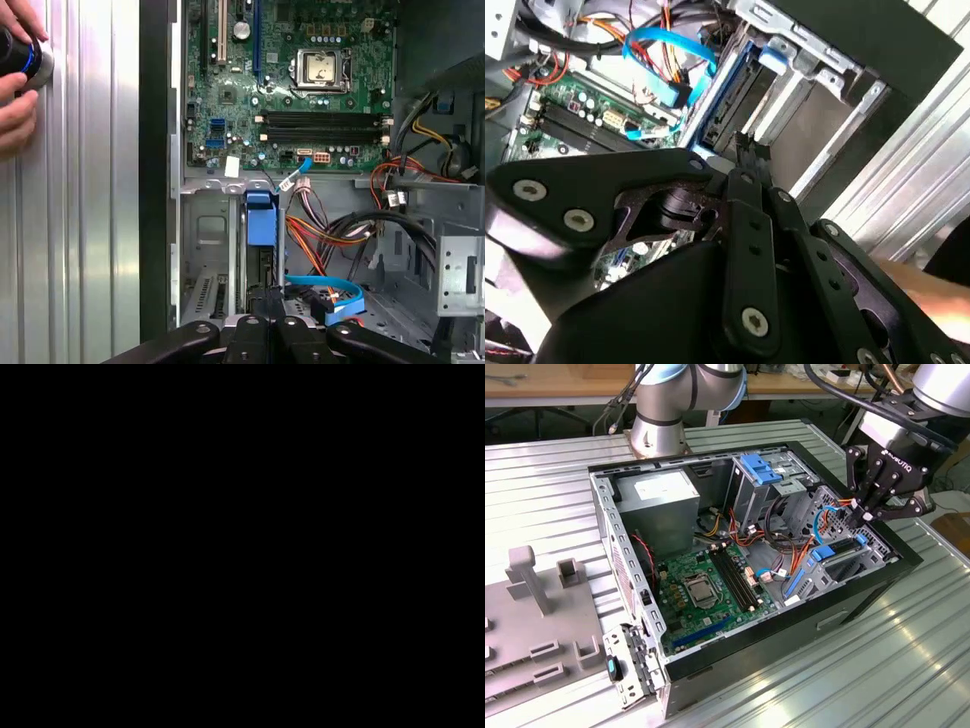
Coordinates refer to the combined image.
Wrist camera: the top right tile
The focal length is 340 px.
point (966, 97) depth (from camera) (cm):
36.4
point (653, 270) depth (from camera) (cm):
7.3
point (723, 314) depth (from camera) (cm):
6.4
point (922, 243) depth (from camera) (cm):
46.0
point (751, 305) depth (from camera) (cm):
6.8
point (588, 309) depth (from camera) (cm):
5.9
